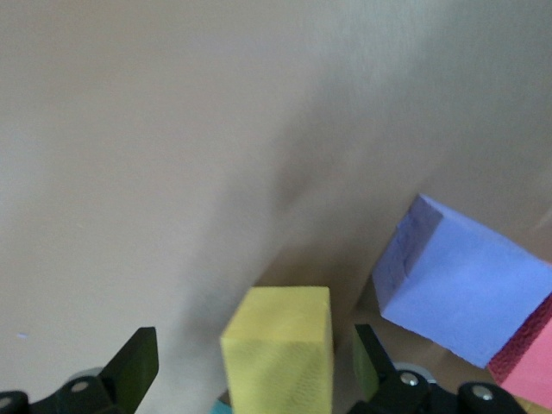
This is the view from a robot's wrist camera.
Does shifting the gripper rightward move it away from the purple cube at 466,285? Answer yes or no.
No
Does the yellow cube at 280,354 appear to the left or to the right of the purple cube at 466,285 in the frame?
Left
On screen, must the yellow cube at 280,354 move down or up to reach the purple cube at 466,285?
Up
